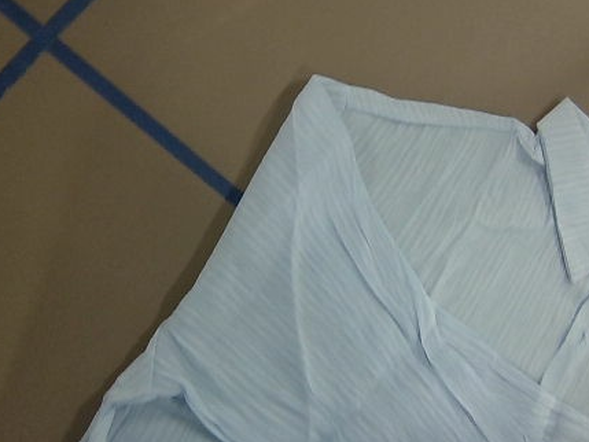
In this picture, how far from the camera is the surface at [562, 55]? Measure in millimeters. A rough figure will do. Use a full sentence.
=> The z-distance from the camera to the surface at [562, 55] is 491 mm.
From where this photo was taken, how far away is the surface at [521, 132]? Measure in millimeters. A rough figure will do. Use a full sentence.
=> The surface at [521, 132] lies at roughly 473 mm from the camera.
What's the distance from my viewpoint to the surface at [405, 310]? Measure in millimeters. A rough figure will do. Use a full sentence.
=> The camera's distance to the surface at [405, 310] comes out to 426 mm.
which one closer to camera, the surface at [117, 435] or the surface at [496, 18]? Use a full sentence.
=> For the surface at [117, 435] versus the surface at [496, 18], closer to the camera is the surface at [117, 435].
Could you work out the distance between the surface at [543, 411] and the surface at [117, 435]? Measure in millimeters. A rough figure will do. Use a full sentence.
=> The estimated distance from the surface at [117, 435] to the surface at [543, 411] is 299 mm.
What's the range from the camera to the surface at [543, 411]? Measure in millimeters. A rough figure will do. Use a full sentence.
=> The surface at [543, 411] has a depth from the camera of 459 mm.
